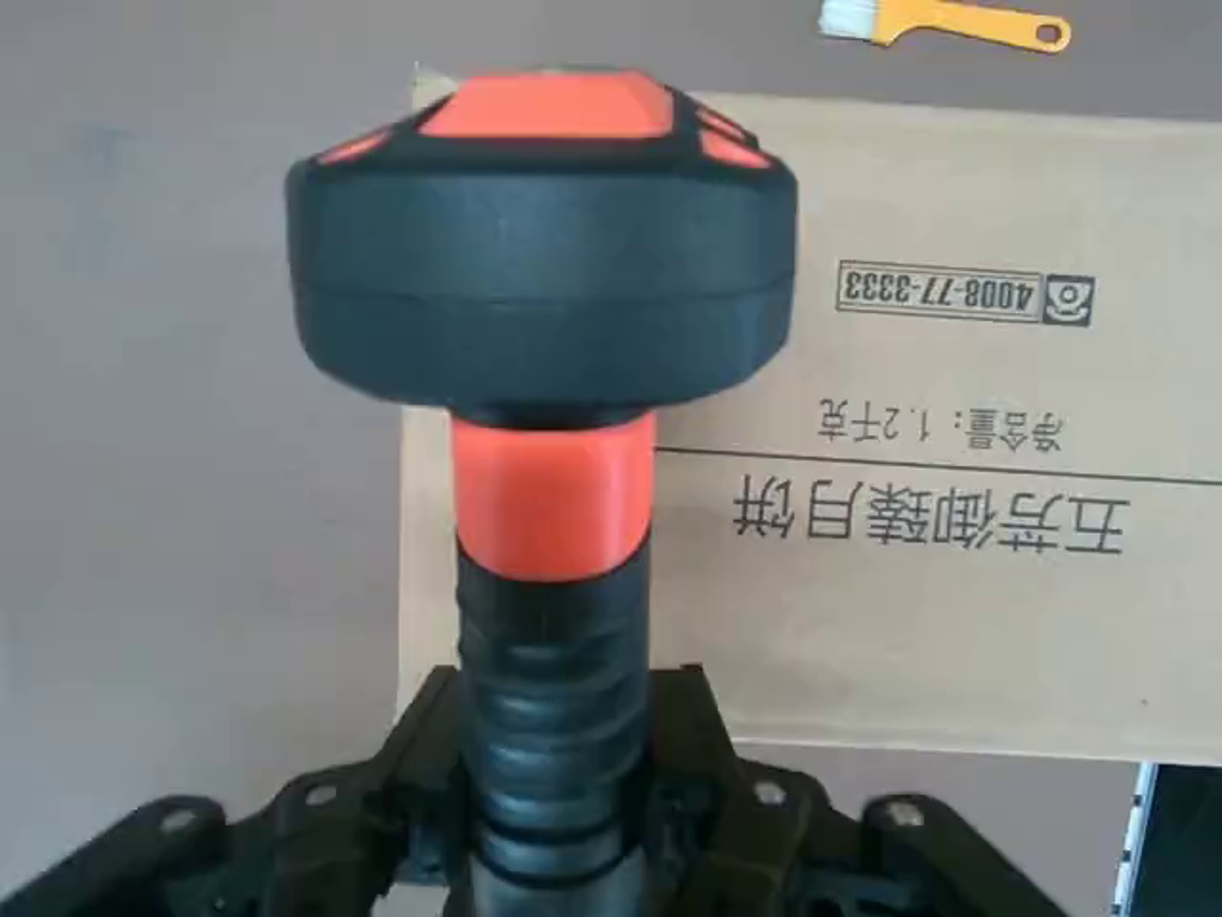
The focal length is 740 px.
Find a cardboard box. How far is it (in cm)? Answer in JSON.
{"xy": [936, 535], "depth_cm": 22.1}
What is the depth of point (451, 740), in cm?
11.5
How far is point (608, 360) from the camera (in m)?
0.074
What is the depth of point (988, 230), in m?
0.211
